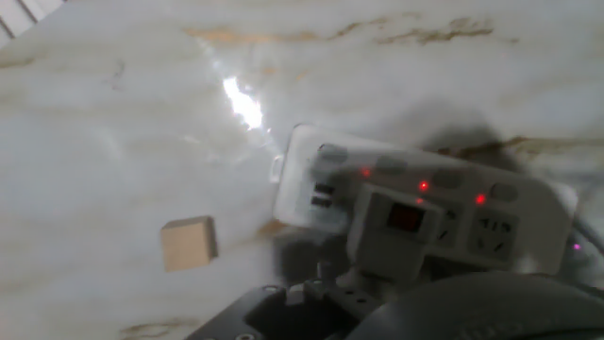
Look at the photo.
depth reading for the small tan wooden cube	29.4 centimetres
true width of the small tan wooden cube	3.9 centimetres
